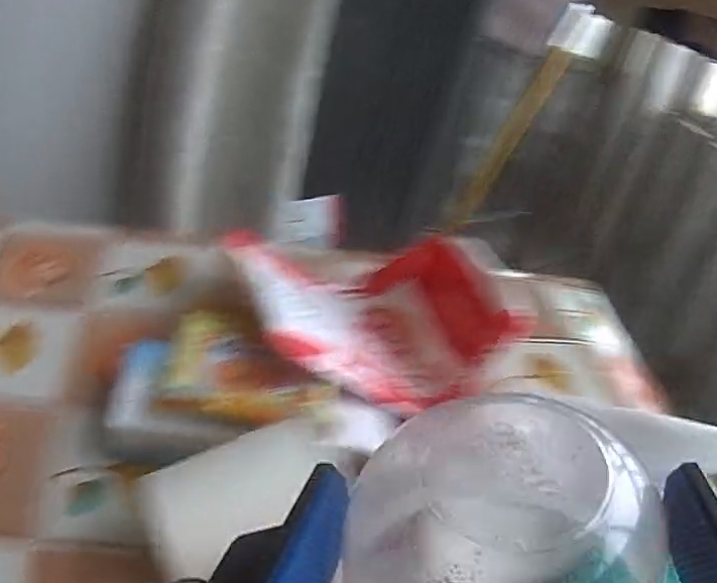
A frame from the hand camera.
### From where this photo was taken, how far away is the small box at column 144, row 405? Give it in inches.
The distance between the lens and the small box at column 144, row 405 is 12.0 inches.

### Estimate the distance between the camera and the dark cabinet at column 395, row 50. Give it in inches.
The camera sees the dark cabinet at column 395, row 50 at a depth of 36.0 inches.

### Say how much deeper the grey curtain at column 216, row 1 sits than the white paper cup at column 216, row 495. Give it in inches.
The camera's distance to the grey curtain at column 216, row 1 is greater than its distance to the white paper cup at column 216, row 495 by 19.6 inches.

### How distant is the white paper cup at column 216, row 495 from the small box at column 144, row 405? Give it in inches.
The vector from the small box at column 144, row 405 to the white paper cup at column 216, row 495 has a length of 3.4 inches.

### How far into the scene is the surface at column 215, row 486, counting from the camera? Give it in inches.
The camera sees the surface at column 215, row 486 at a depth of 9.6 inches.

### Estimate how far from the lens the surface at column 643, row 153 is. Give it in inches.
The surface at column 643, row 153 lies at roughly 54.2 inches from the camera.

